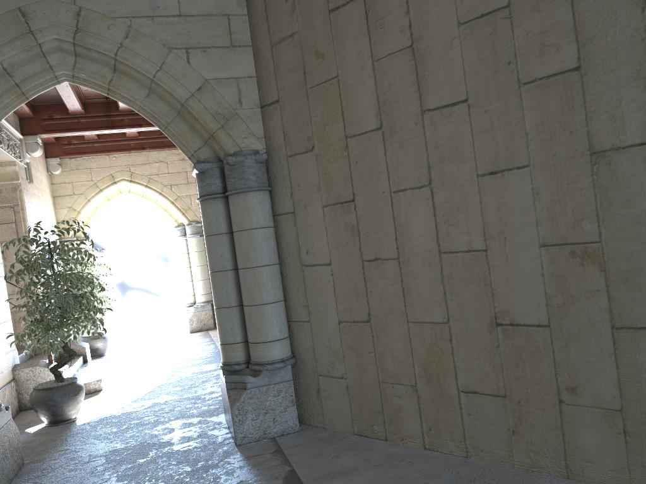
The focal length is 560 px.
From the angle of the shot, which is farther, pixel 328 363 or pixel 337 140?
pixel 328 363

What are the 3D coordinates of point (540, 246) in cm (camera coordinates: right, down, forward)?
(92, -9, 236)

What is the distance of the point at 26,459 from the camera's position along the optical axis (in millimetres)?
3660

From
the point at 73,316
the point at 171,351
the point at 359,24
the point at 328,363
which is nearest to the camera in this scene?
the point at 359,24

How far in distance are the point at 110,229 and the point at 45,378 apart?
5741mm

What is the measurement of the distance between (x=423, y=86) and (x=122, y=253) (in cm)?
887

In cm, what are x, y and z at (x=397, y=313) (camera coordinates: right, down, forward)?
(39, 24, 295)

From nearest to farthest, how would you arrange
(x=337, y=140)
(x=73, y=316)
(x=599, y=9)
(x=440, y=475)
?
(x=599, y=9) < (x=440, y=475) < (x=337, y=140) < (x=73, y=316)

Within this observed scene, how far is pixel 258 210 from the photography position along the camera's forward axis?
11.1ft

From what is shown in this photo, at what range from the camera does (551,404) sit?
7.92 feet

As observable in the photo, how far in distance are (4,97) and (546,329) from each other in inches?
123

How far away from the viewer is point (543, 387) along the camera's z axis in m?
2.43

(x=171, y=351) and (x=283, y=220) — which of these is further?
(x=171, y=351)

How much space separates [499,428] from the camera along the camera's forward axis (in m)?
2.61

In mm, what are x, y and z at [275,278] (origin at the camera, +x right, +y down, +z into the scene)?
(-294, 67, 3448)

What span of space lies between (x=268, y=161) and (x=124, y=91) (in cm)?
95

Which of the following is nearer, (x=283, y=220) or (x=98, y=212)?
(x=283, y=220)

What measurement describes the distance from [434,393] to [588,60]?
1.66 metres

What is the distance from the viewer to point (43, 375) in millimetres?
5088

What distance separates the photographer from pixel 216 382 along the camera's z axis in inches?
204

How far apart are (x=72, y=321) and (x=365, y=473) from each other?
9.65 ft

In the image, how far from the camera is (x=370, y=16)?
2836 mm

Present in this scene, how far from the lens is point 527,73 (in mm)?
2310
